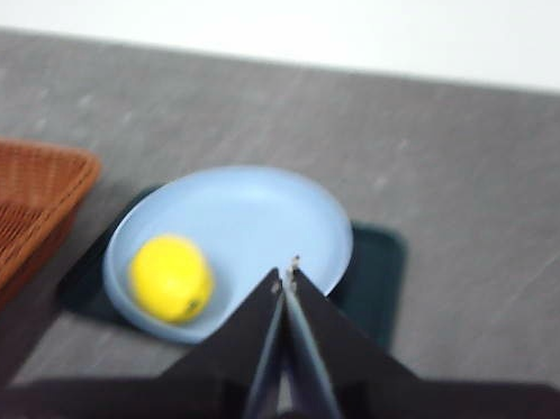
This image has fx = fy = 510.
Q: Is the plate located at (254,219) sitting left or right of the black tray located at (371,275) in the photo?
A: left
Q: Looking at this image, is the lemon placed to the right or the left of the black tray located at (371,275)?
A: left
Q: The lemon narrower than 2 in?
A: no
